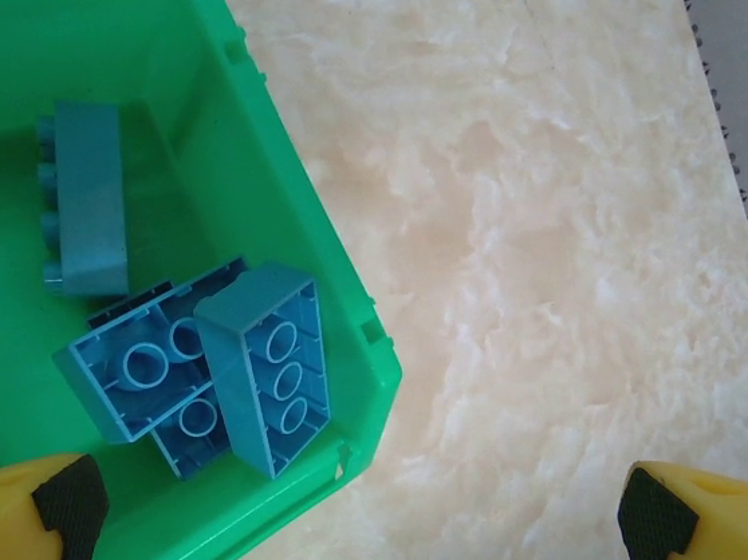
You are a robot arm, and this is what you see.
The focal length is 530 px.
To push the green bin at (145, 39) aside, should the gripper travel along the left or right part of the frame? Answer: left
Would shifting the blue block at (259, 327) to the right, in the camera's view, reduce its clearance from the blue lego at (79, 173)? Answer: no
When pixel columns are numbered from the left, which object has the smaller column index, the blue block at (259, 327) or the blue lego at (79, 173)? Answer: the blue lego
